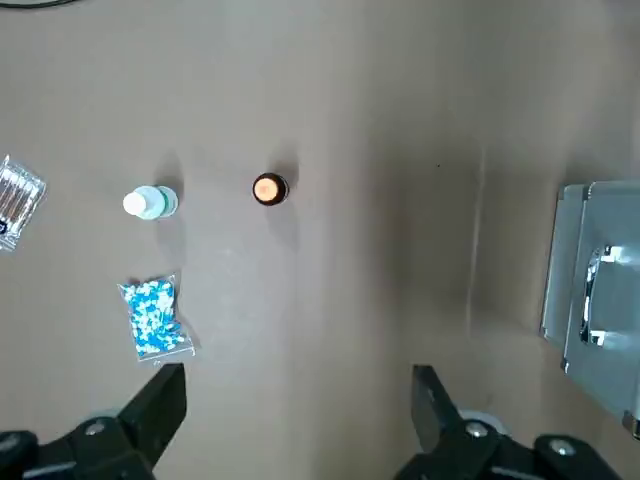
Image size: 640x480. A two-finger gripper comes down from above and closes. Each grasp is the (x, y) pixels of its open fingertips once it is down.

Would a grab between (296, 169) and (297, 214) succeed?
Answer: No

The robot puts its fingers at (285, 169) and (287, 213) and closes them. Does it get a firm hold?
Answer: No

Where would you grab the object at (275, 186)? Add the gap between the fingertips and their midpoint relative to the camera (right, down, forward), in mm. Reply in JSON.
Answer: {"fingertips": [[271, 213], [272, 168]], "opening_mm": 59, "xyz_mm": [-67, -73, 525]}

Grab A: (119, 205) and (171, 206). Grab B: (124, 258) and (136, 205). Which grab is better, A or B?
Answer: A

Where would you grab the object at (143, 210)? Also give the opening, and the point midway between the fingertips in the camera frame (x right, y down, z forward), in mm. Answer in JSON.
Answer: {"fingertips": [[138, 230], [153, 176]], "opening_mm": 75, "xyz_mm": [-236, -56, 519]}

